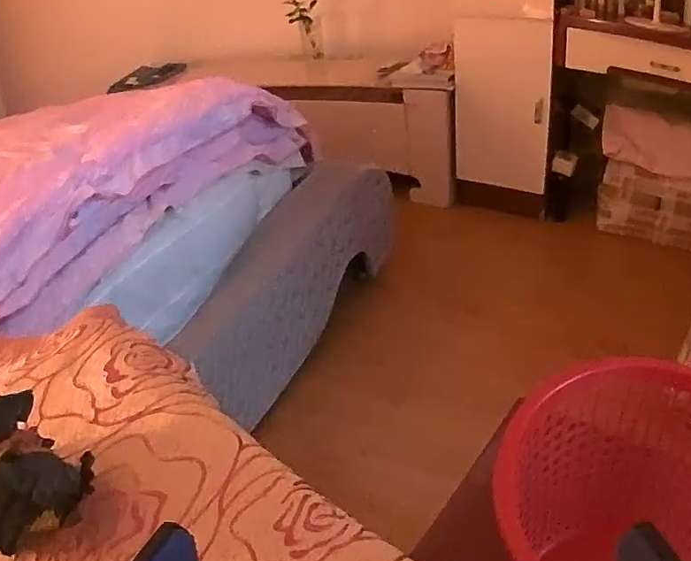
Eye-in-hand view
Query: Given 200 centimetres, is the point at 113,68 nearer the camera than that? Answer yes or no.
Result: No
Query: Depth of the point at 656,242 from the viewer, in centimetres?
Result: Estimated at 141.8 centimetres.
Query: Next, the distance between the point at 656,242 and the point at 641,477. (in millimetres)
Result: About 1290 millimetres apart.
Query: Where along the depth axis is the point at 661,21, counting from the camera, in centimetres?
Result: 117.4 centimetres.
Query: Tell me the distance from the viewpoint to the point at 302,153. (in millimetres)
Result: Around 1263 millimetres.
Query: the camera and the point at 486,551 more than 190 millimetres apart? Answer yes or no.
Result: Yes
